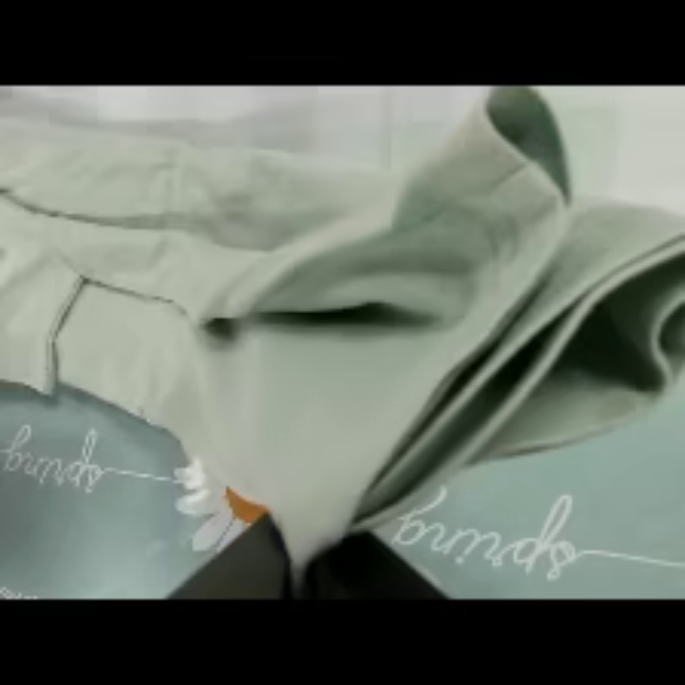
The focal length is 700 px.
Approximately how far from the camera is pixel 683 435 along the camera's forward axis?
0.967 feet

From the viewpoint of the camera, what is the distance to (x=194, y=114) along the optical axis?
0.43 m

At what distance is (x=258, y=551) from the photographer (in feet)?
0.50

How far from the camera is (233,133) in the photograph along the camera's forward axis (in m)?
0.42

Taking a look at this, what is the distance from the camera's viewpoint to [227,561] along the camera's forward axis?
14.9 centimetres

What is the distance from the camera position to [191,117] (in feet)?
1.43

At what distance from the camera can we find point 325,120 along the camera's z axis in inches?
15.69

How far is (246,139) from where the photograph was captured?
0.42 m
